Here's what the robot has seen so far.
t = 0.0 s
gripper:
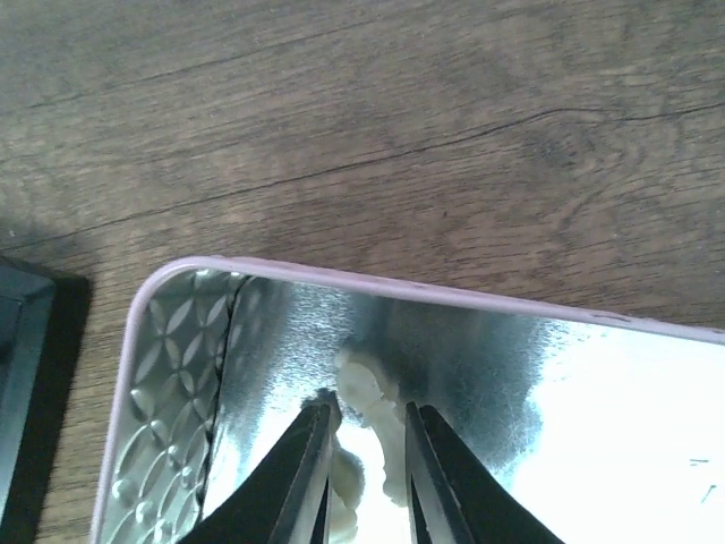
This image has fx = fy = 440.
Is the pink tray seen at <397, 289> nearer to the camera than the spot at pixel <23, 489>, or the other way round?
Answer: the pink tray seen at <397, 289>
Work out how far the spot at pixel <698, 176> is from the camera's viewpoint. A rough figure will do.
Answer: roughly 111 millimetres
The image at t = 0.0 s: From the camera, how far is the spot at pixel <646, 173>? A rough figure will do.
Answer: roughly 113 millimetres
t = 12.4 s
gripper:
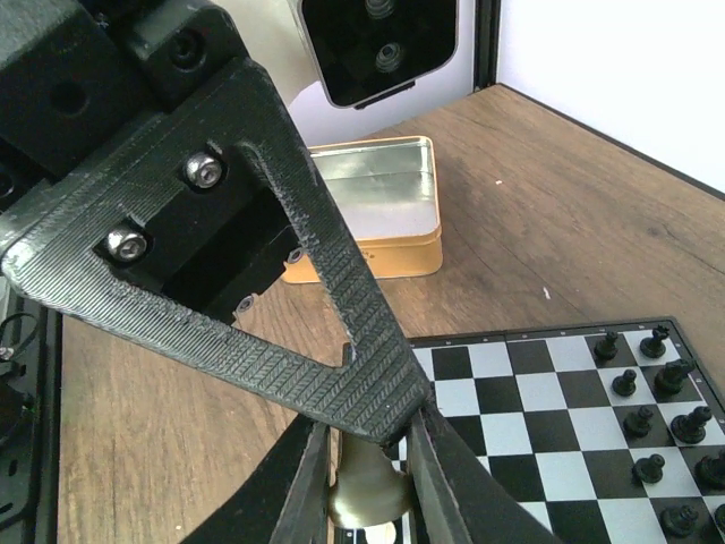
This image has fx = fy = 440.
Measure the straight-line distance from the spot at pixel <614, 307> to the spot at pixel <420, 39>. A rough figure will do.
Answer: roughly 361 millimetres
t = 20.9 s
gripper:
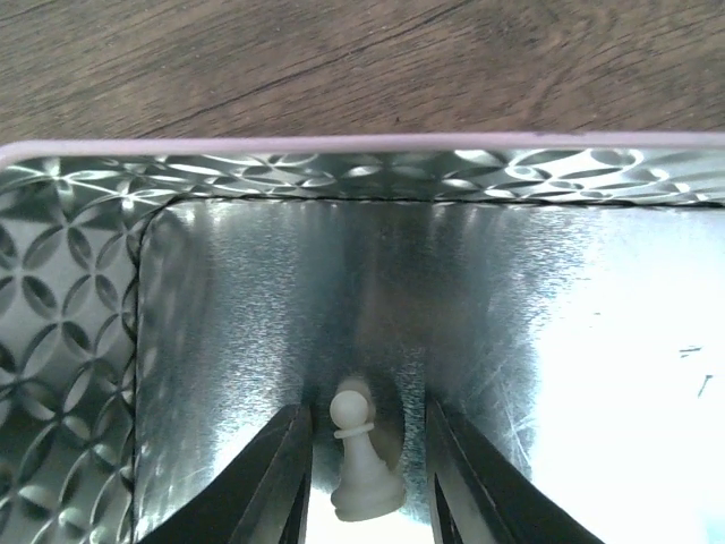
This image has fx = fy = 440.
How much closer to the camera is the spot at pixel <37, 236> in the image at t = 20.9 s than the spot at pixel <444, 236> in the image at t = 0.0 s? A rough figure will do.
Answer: 47 millimetres
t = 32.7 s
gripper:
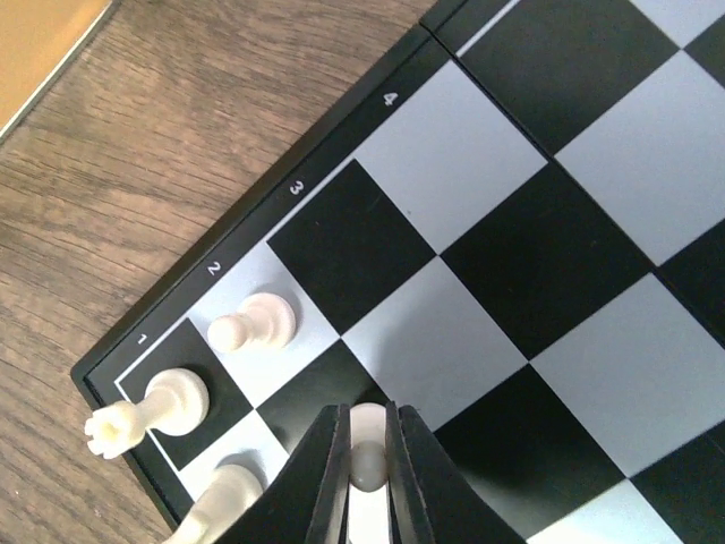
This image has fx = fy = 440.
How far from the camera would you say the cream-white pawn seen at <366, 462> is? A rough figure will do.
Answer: roughly 89 millimetres
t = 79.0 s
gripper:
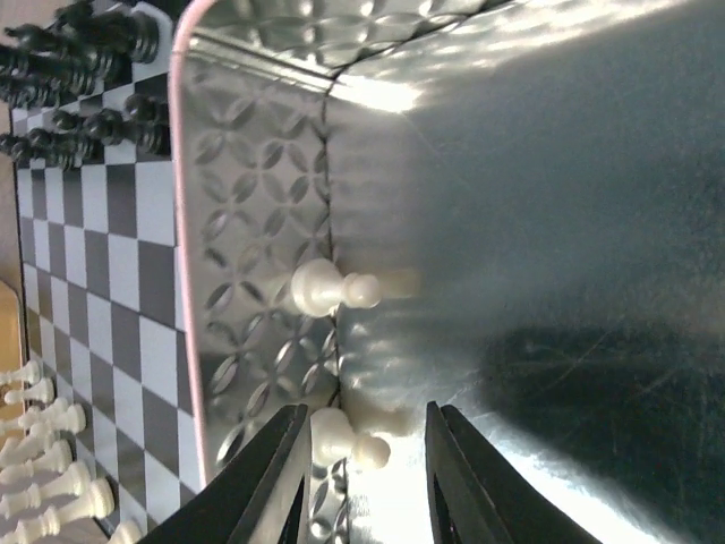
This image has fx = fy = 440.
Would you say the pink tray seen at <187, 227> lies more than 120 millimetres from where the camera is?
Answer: no
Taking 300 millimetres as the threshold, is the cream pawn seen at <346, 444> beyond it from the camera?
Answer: no
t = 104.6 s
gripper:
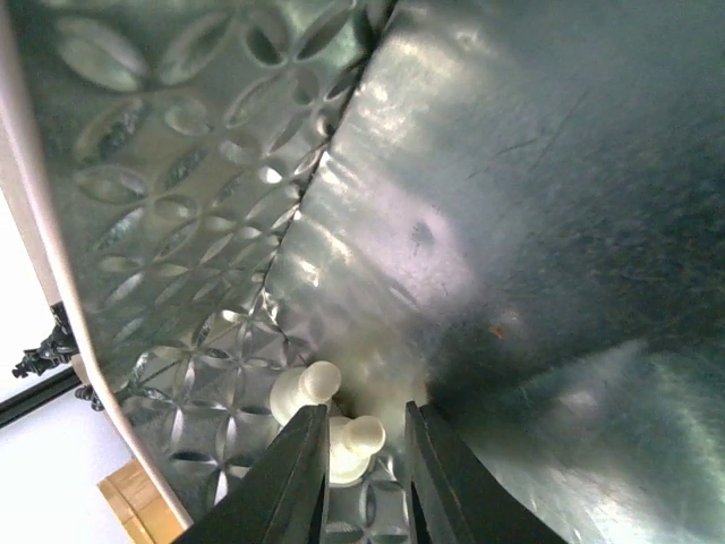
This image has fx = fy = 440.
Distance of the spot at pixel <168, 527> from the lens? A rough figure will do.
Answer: roughly 413 millimetres
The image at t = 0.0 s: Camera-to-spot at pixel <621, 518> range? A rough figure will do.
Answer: roughly 109 millimetres
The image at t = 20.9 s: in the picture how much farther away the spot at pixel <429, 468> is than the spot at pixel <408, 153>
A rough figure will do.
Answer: roughly 40 millimetres
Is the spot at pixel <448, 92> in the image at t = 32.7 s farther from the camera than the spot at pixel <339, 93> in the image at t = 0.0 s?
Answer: no
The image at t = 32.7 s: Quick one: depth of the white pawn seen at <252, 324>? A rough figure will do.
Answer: roughly 100 millimetres
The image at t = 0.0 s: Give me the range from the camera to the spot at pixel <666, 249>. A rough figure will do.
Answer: roughly 112 millimetres
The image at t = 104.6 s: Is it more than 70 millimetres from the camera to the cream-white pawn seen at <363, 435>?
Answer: yes
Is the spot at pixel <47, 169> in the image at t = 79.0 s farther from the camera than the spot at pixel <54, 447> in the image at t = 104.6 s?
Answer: no
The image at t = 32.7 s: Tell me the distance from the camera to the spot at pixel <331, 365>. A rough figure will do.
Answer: roughly 111 millimetres
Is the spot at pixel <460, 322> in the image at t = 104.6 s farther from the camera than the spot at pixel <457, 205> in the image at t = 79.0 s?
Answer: no
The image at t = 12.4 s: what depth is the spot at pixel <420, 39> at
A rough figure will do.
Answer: roughly 128 millimetres
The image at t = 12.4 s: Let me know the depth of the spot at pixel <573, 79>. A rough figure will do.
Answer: roughly 624 millimetres
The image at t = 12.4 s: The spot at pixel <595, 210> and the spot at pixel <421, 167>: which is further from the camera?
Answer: the spot at pixel <421, 167>
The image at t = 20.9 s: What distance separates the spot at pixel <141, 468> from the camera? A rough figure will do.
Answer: roughly 105 millimetres
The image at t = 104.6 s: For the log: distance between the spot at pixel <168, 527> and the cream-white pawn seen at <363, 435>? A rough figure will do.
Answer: roughly 417 millimetres
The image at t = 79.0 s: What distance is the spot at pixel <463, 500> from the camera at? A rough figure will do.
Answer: roughly 67 millimetres
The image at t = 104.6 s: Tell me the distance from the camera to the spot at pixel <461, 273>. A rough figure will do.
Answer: roughly 73 millimetres
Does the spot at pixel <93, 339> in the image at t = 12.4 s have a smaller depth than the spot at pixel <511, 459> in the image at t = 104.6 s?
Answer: no
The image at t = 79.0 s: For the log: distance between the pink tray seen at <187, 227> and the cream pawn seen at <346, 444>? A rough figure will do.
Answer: roughly 70 millimetres
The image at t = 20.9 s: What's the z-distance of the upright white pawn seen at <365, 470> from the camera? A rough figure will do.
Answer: roughly 92 millimetres
